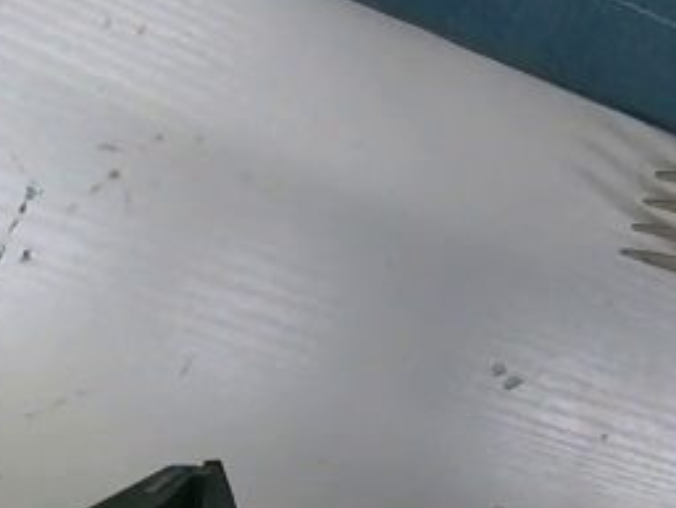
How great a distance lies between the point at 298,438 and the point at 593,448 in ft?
0.252

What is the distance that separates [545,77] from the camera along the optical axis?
0.232 metres

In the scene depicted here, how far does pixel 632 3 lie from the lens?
226 mm

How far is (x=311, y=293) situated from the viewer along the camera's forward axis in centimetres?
25.0

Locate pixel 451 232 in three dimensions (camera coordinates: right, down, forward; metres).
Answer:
(0.027, -0.005, 0.245)

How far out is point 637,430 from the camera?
0.262 meters

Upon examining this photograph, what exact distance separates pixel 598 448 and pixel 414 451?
0.049 m

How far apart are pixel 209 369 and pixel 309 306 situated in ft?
0.096

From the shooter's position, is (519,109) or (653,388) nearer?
(519,109)

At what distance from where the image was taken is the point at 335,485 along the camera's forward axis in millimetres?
268

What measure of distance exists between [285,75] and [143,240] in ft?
0.164

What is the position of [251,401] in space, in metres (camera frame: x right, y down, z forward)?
(-0.021, 0.037, 0.260)

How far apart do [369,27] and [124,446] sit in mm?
118

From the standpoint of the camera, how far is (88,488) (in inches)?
10.57

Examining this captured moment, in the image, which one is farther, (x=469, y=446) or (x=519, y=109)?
(x=469, y=446)

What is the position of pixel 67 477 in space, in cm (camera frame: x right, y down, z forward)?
(-6.7, 5.6, 26.8)

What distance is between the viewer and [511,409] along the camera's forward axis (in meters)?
0.260

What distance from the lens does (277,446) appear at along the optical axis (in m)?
0.264

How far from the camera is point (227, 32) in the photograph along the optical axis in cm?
23.1

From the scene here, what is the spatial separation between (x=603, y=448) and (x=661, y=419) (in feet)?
0.056
